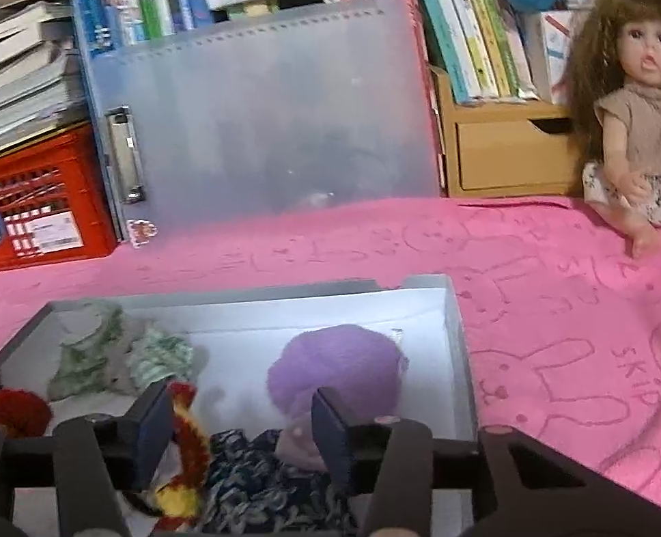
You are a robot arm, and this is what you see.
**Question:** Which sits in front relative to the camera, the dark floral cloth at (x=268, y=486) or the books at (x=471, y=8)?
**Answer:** The dark floral cloth

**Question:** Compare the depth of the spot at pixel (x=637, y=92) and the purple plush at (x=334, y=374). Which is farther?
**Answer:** The spot at pixel (x=637, y=92)

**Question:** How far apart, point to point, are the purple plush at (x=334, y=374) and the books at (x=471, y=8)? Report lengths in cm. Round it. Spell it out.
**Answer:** Forty-four centimetres

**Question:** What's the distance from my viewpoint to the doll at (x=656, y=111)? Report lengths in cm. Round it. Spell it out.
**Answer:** Thirty-eight centimetres

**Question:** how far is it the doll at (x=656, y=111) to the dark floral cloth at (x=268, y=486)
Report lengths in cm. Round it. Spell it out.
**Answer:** Forty-five centimetres

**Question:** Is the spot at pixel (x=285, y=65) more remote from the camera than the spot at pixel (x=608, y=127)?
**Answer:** Yes

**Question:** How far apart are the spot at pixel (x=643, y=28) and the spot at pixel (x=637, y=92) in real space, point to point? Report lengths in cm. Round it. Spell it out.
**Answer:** Six centimetres

